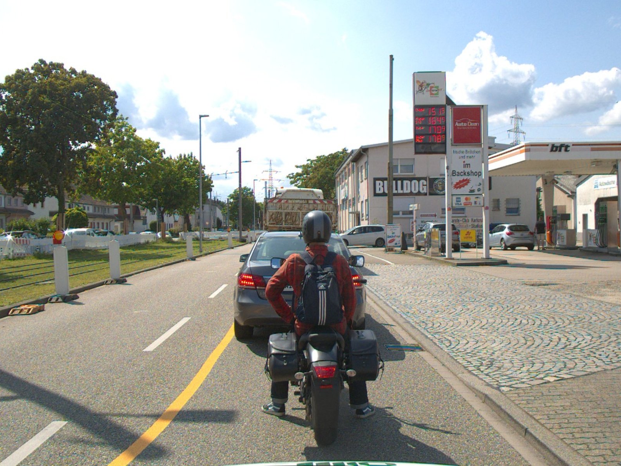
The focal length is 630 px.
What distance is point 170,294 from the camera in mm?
14992

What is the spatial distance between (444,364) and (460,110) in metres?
19.7

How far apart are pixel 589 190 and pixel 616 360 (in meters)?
45.1

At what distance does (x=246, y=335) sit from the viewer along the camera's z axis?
8.63 meters

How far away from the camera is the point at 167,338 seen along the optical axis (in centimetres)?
887

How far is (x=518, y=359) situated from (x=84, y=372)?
4864mm

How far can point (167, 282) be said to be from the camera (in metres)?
17.9

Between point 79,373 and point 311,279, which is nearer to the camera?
point 311,279

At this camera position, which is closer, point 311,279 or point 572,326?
point 311,279

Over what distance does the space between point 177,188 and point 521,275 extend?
196 ft

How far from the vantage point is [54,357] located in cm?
773

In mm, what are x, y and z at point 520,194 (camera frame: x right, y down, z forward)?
(20156, -3519, 60011)

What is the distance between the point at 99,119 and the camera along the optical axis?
41.1m

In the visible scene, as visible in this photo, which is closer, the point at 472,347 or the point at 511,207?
the point at 472,347

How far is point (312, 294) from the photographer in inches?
180

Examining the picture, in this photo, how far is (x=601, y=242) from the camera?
30.7 meters

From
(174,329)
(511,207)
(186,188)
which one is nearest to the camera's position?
(174,329)

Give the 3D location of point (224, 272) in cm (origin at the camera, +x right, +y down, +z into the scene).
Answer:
(-296, 128, 2151)

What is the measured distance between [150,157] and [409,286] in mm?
48331

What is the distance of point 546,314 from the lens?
1013 cm

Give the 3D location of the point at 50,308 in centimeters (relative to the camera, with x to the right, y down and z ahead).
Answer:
(-540, 150, 1305)

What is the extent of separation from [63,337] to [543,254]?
25465mm

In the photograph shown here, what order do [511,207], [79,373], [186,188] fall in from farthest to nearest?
1. [186,188]
2. [511,207]
3. [79,373]
